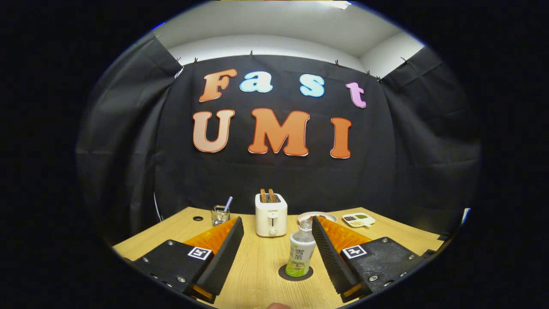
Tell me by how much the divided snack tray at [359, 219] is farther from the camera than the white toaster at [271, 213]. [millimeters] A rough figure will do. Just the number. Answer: 107
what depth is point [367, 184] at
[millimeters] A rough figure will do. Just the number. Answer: 848
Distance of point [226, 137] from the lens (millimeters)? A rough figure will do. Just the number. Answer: 773
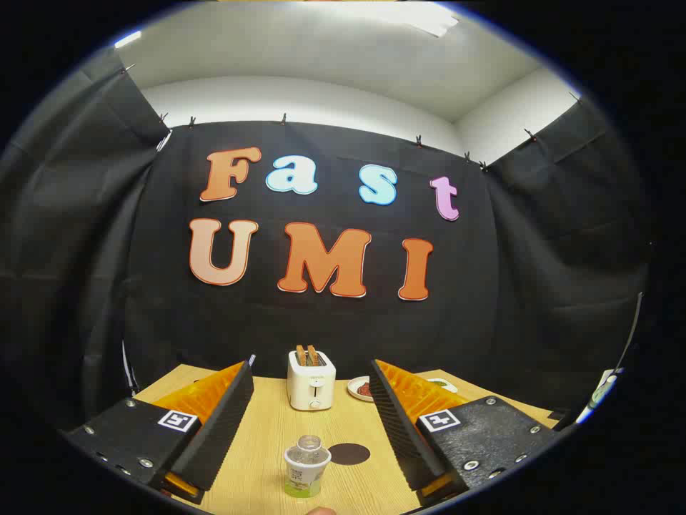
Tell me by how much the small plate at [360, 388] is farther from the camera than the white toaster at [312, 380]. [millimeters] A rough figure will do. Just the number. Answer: 160
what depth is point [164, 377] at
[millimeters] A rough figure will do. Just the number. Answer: 516
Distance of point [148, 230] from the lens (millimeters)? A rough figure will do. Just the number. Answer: 759
